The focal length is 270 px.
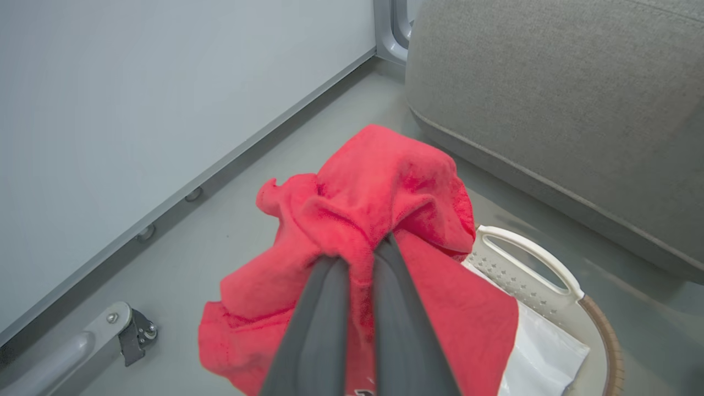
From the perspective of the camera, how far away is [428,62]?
38.2 cm

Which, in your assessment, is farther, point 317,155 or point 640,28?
point 317,155

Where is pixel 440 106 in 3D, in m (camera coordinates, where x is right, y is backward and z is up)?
(0.134, -0.410, 0.126)

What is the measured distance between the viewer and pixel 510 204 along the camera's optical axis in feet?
1.558

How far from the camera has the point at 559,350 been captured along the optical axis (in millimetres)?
273

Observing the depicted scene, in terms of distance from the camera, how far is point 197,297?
444 mm

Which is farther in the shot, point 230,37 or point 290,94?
point 290,94

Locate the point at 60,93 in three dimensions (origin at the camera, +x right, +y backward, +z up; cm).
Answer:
(-34.3, -29.0, 11.1)

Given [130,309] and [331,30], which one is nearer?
[130,309]

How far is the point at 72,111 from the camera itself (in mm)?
308

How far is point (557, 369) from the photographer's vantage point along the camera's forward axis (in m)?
0.267

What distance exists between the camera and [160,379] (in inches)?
14.99

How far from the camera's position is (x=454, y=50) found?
34.1 cm

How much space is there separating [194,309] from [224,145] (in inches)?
11.50

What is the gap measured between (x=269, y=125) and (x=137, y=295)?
1.300 ft

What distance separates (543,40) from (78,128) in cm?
55.6

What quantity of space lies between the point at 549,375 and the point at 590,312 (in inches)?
3.24

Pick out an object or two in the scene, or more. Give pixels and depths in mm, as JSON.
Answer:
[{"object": "pale wall", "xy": [138, 109], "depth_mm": 362}]
